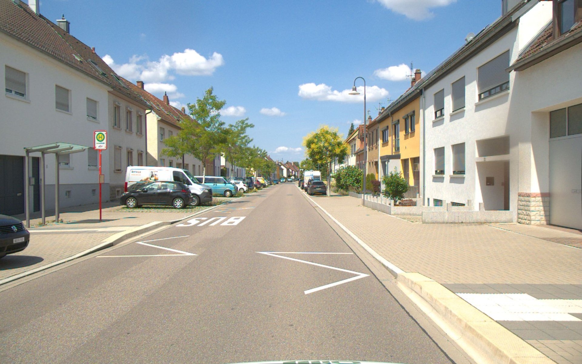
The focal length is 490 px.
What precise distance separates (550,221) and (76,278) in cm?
1384

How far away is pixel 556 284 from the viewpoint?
6687 mm

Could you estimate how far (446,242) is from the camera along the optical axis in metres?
11.7

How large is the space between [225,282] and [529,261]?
537cm

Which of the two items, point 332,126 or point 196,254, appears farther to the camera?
point 332,126

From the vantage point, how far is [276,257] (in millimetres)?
9798

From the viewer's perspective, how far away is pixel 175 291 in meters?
6.92

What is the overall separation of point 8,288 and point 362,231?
32.0 feet

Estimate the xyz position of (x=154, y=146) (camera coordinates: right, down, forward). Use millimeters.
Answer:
(-13072, -2912, 45189)

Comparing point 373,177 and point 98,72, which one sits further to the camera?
point 373,177

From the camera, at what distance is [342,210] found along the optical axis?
24.7m

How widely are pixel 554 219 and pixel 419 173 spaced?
49.1 ft

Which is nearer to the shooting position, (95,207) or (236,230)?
(236,230)

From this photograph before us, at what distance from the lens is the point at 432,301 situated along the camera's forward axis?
247 inches

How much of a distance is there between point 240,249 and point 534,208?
32.6 feet

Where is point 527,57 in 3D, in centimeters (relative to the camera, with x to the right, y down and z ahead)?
(725, -361, 1529)

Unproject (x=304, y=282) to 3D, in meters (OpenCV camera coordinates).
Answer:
(0.14, 1.52, 7.58)

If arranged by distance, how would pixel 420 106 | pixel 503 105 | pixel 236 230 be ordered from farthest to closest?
pixel 420 106
pixel 503 105
pixel 236 230

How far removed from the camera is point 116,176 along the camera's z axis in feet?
112

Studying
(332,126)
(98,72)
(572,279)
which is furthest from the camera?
(332,126)

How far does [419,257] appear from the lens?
964 cm

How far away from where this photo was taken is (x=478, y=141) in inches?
809

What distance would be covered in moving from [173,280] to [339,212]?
16.2m
